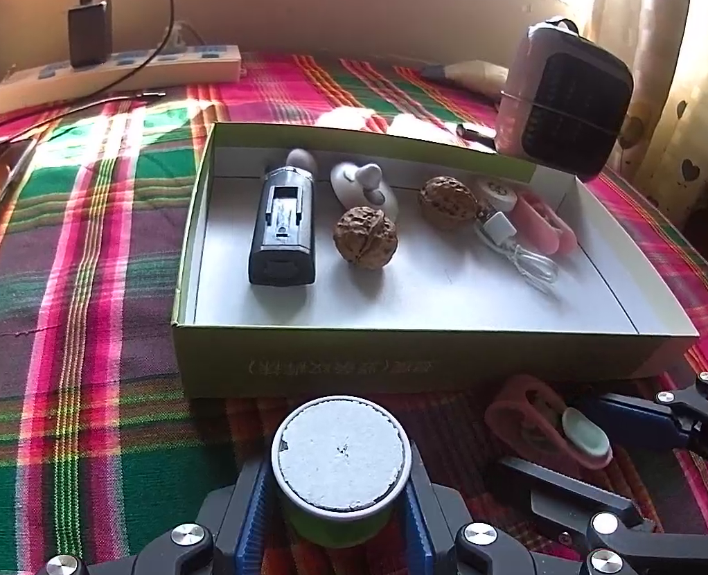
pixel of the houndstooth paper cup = not visible
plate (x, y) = not found
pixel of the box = [429, 352]
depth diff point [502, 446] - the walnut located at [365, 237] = -0.035 m
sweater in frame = no
